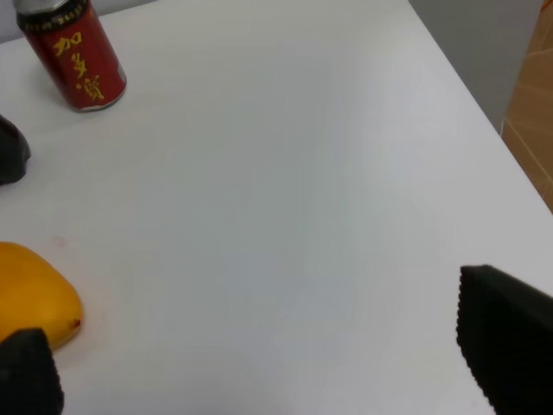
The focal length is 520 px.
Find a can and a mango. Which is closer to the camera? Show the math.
Can: at (73, 54), depth ≈ 45.6 cm
Mango: at (34, 303), depth ≈ 33.6 cm
Depths: 33.6 < 45.6
Closer: mango
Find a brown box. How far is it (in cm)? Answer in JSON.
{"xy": [531, 121], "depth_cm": 137.3}
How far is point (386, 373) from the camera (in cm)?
31.5
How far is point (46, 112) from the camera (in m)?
0.508
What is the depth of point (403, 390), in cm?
30.7
